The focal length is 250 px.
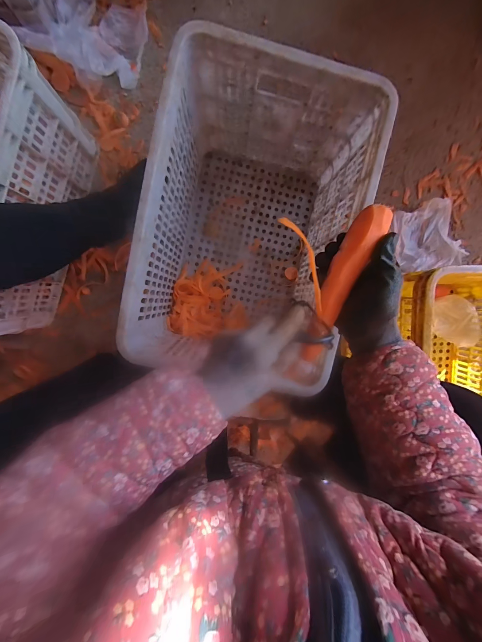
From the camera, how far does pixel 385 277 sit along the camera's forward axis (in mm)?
259

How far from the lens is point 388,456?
0.261m

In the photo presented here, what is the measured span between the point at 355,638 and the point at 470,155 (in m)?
1.001

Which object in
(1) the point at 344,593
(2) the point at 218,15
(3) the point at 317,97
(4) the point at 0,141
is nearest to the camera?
(1) the point at 344,593

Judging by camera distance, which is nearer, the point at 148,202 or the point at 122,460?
the point at 122,460

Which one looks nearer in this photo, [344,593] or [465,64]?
[344,593]

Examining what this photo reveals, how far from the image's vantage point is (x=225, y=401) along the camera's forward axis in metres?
0.238

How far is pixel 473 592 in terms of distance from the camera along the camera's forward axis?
0.473 feet

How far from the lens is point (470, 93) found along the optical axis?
65.5 cm

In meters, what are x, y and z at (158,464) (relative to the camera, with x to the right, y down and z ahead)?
(-0.072, 0.125, 0.217)

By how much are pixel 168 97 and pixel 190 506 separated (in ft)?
1.644

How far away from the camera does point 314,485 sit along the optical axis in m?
0.220

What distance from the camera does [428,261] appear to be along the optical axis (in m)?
0.685

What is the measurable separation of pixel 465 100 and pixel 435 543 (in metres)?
0.988

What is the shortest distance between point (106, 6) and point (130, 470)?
96.1 centimetres

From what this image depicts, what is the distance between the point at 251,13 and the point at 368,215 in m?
0.717

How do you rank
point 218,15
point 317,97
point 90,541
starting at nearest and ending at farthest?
point 90,541
point 317,97
point 218,15

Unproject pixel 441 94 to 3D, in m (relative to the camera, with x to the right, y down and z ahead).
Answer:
(0.520, -0.588, 0.644)

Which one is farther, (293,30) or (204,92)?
(293,30)

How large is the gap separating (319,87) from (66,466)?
611 millimetres

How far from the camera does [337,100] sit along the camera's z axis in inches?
16.75

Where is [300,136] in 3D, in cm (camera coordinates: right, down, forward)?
(12.5, -38.9, 52.3)

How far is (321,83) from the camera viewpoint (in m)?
0.404
